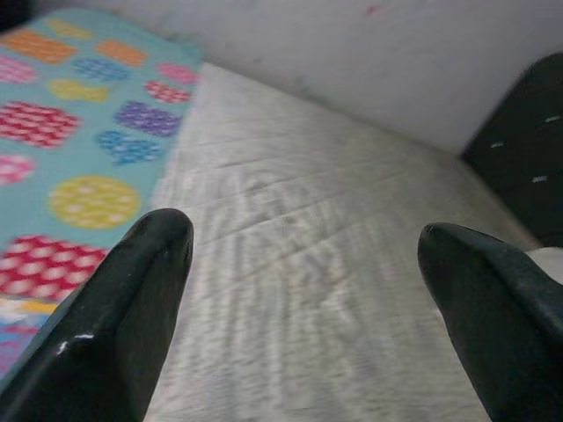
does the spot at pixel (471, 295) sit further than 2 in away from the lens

yes

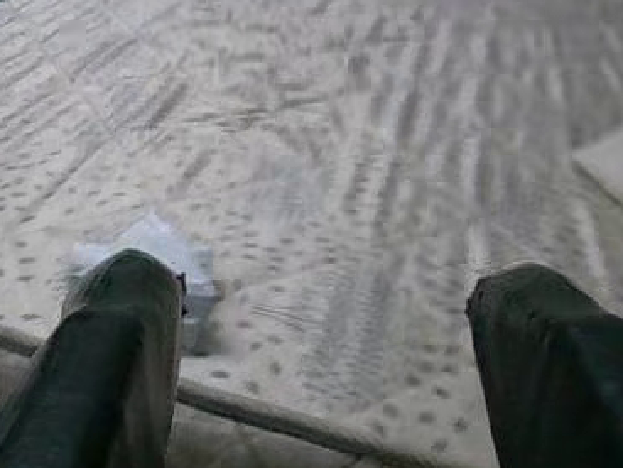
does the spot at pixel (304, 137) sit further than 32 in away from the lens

no

